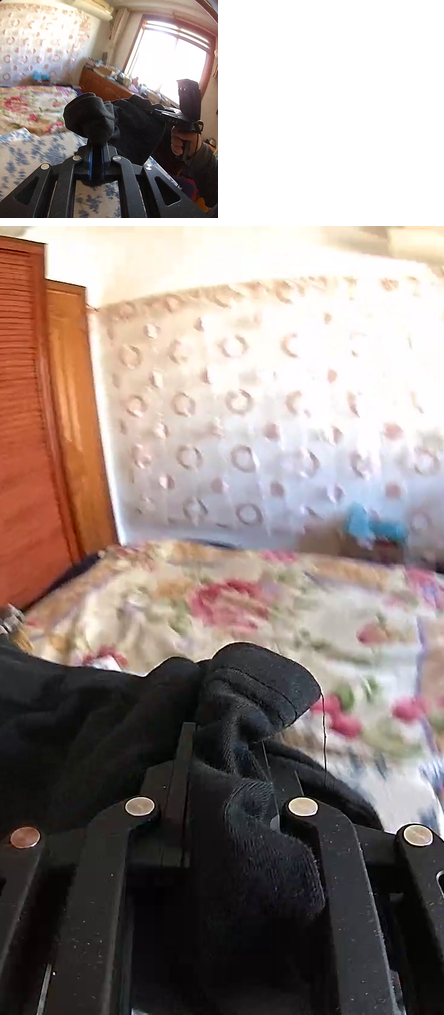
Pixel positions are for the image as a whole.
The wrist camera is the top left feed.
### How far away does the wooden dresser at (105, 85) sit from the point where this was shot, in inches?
67.4 in

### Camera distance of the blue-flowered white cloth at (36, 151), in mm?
211 mm

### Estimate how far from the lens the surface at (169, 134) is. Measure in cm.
75.2 cm

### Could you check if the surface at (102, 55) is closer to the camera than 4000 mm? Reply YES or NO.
YES

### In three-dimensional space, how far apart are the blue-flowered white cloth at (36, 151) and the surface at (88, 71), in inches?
77.4 in

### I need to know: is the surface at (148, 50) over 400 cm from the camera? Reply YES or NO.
NO

